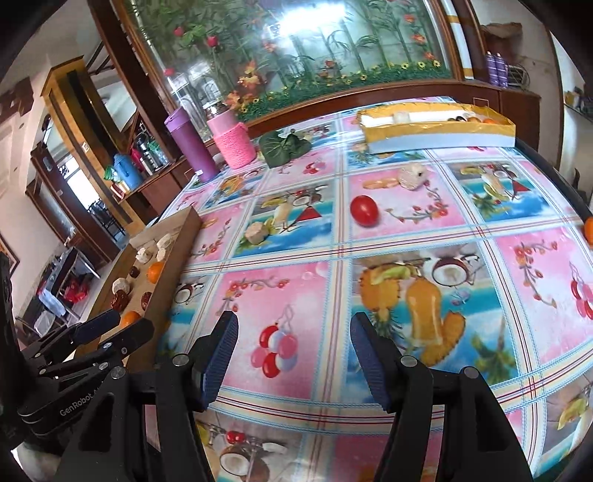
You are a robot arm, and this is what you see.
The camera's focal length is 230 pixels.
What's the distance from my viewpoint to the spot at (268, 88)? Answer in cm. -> I'd say 112.8 cm.
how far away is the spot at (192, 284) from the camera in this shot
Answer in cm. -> Somewhere near 27.2 cm.
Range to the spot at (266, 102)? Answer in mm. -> 1182 mm or so.
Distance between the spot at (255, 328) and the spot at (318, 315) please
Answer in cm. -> That's roughly 5.7 cm.
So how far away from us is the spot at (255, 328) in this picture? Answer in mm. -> 192 mm, roughly.
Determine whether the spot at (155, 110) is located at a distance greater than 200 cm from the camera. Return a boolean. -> False
